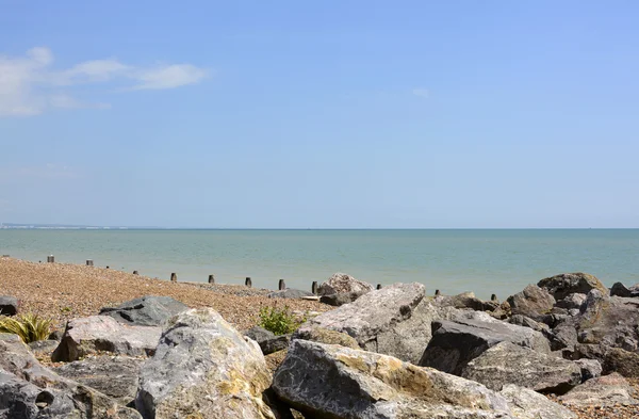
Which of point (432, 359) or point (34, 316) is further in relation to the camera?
point (34, 316)

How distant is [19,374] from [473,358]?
19.0 feet

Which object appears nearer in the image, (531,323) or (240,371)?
(240,371)

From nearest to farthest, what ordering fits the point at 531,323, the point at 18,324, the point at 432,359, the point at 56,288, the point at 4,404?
1. the point at 4,404
2. the point at 432,359
3. the point at 18,324
4. the point at 531,323
5. the point at 56,288

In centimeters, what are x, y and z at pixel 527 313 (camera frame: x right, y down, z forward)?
(563, 282, 1922)

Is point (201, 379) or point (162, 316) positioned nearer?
point (201, 379)

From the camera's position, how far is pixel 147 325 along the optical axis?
12.4 metres

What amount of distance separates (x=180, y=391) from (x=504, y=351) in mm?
5163

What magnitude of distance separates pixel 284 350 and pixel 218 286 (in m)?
22.2

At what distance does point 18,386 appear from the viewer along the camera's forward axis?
6.34 m

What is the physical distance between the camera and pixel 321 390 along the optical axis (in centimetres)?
647

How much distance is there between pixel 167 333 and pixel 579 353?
7.82m

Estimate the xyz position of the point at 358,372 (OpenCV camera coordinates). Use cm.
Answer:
(35, 147, 640)

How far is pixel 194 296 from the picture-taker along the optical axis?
20.3 m

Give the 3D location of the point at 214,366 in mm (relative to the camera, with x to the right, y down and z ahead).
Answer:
(-952, 1421, 6453)

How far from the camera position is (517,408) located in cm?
766

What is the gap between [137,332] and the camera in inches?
418

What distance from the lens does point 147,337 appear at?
34.1 feet

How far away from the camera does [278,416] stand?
6.62m

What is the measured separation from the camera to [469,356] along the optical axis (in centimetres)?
998

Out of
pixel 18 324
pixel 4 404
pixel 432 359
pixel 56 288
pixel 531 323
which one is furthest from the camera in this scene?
pixel 56 288

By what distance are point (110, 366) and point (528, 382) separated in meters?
5.34

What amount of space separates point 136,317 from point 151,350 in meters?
2.85
